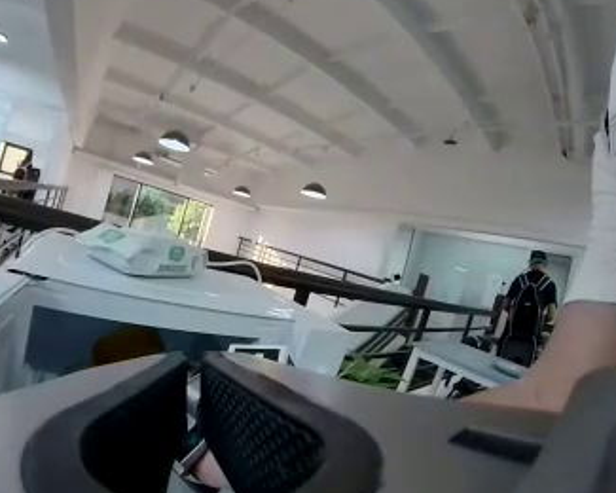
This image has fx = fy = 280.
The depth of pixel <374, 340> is 471 cm.
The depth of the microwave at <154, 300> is 27 cm.
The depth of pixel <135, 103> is 506 cm.
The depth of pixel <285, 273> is 122 cm.
